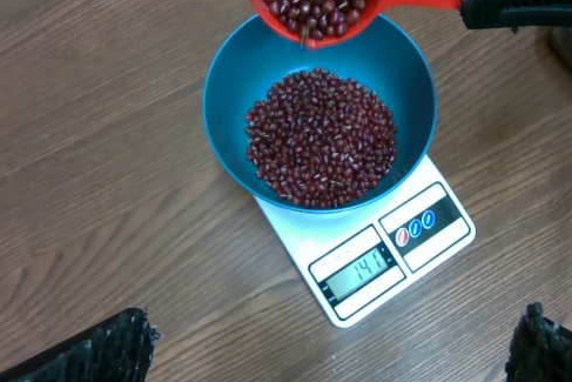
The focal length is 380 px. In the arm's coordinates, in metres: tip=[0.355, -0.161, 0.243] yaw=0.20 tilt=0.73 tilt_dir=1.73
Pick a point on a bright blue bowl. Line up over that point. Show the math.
Bright blue bowl: pixel (379, 59)
Where the gripper would land: (323, 311)
Gap right in the image ≈ 0.041 m
Gap up in the image ≈ 0.203 m
Image right, in the arm's axes = (cos(yaw), sin(yaw)) = (cos(0.20), sin(0.20)) = (0.980, 0.199)
Image up, in the arm's axes = (-sin(yaw), cos(yaw)) = (-0.199, 0.980)
Move = gap right · image right + gap up · image up = 0.041 · (0.980, 0.199) + 0.203 · (-0.199, 0.980) = (0.000, 0.207) m
Goal = tip + move = (0.355, -0.161) + (0.000, 0.207) = (0.355, 0.046) m
Distance to move = √(0.000² + 0.207²) = 0.207 m
Lined up before moving (within 0.02 m)? 0.207 ≥ 0.02, so no
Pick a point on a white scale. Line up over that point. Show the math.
White scale: pixel (364, 249)
Where the gripper would land: (323, 311)
Gap right in the image ≈ 0.034 m
Gap up in the image ≈ 0.051 m
Image right, in the arm's axes = (cos(yaw), sin(yaw)) = (cos(0.20), sin(0.20)) = (0.980, 0.199)
Image up, in the arm's axes = (-sin(yaw), cos(yaw)) = (-0.199, 0.980)
Move = gap right · image right + gap up · image up = 0.034 · (0.980, 0.199) + 0.051 · (-0.199, 0.980) = (0.023, 0.057) m
Goal = tip + move = (0.355, -0.161) + (0.023, 0.057) = (0.378, -0.104) m
Distance to move = √(0.023² + 0.057²) = 0.061 m
Lined up before moving (within 0.02 m)? 0.061 ≥ 0.02, so no
